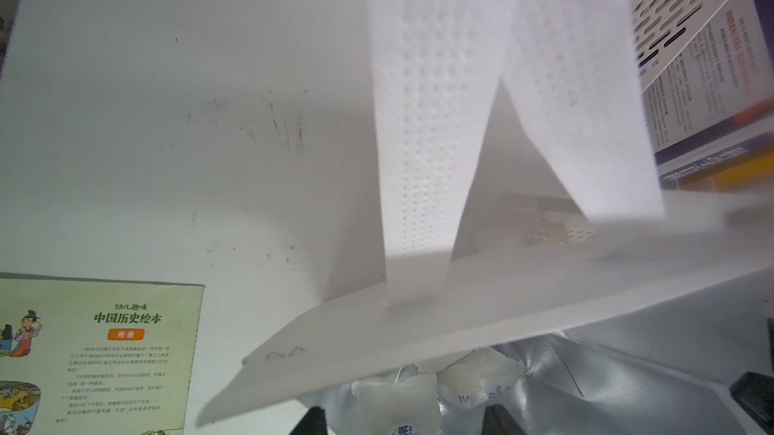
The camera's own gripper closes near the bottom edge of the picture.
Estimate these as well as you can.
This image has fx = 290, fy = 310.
What's the lateral misalignment of the green booklet relative to the jaws? Roughly is fine. Answer in a sentence. Answer: With respect to the gripper tips, the lateral displacement of the green booklet is 306mm to the left.
how far forward along the tool axis is the green booklet relative to the finger tips
Roughly is fine. Answer in a sentence. Answer: Looking down the gripper's axis, the fingertips are behind the green booklet by 155mm.
